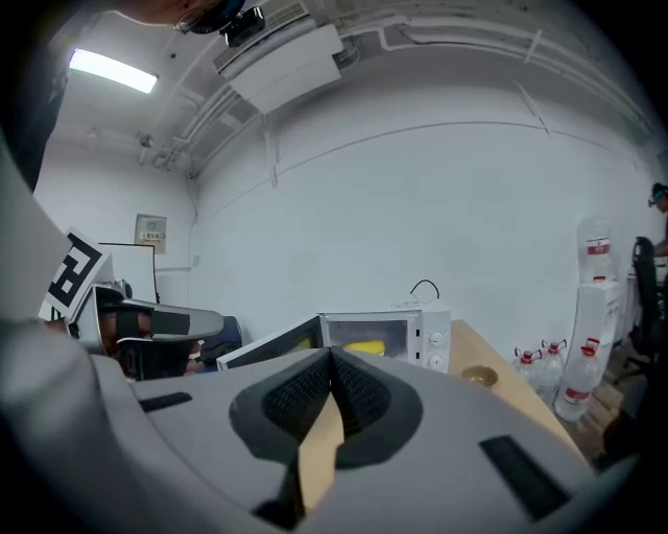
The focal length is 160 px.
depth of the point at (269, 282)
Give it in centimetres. ~127.0 cm
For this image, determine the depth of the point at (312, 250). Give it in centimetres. ~111.3 cm
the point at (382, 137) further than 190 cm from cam no
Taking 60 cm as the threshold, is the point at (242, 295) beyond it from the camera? yes
